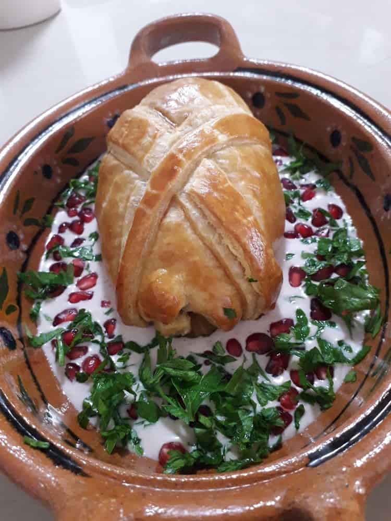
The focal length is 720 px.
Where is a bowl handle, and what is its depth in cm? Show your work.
Location: (181, 35)
Edge pixels: (129, 55), (236, 37)
Apparent size = √((236 - 129)² + (55 - 37)²) = 109 px
True size ≈ 6.8 cm
Distance = focal length × true size / apparent size = 720 × 6.8 / 109 = 44.9 cm
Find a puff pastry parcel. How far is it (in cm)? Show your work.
Location: (190, 208)
Edge pixels: (185, 79), (190, 329)
Apparent size = √((190 - 185)² + (329 - 79)²) = 250 px
True size ≈ 12.4 cm
Distance = focal length × true size / apparent size = 720 × 12.4 / 250 = 35.7 cm
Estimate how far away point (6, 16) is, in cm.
59.6
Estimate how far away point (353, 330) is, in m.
0.362
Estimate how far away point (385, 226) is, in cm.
38.3
